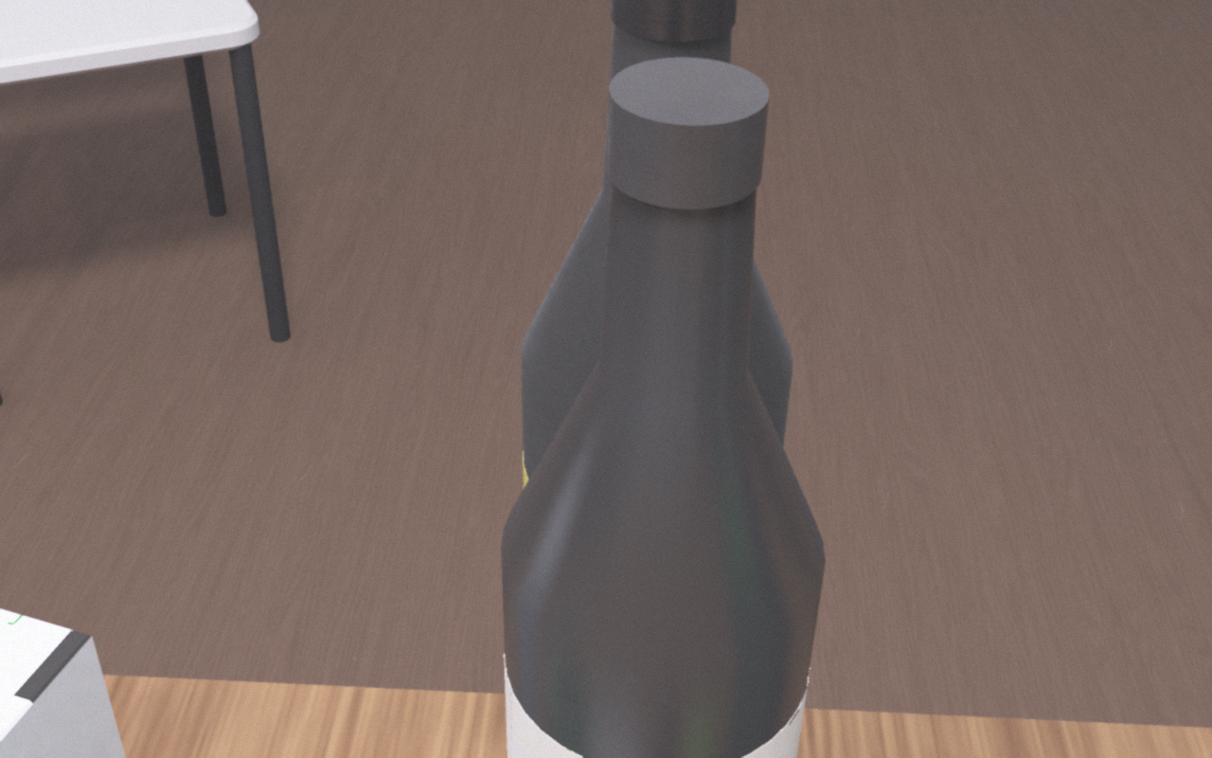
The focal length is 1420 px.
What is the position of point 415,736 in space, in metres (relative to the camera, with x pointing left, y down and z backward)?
(0.070, 0.131, -0.520)

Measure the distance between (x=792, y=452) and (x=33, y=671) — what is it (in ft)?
4.798

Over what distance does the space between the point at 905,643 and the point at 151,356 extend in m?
1.071

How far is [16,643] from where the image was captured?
1.265ft

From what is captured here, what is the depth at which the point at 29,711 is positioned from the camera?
0.369 meters

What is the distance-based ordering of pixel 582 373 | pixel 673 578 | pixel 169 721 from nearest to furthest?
pixel 673 578, pixel 582 373, pixel 169 721

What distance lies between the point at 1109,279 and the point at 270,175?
1.345 meters

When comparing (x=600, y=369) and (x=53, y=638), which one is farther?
(x=53, y=638)

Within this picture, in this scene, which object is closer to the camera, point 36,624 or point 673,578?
point 673,578

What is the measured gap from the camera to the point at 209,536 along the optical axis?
164.2cm

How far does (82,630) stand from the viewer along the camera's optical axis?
1.520m

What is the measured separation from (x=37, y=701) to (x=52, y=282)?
1840 millimetres

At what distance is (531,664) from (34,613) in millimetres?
1369

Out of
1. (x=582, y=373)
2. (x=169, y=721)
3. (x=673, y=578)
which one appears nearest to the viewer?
(x=673, y=578)

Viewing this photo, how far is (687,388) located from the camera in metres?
0.287

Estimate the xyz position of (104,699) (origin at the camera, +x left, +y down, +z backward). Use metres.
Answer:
(0.142, 0.091, -0.402)

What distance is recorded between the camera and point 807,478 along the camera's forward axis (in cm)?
174.8

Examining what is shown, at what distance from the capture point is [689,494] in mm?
294

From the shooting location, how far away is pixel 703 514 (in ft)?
0.971

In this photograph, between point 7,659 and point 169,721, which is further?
point 169,721

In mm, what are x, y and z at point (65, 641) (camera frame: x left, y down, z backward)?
(147, 72, -387)

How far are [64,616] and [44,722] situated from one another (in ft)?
4.101

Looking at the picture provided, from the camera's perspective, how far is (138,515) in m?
1.669
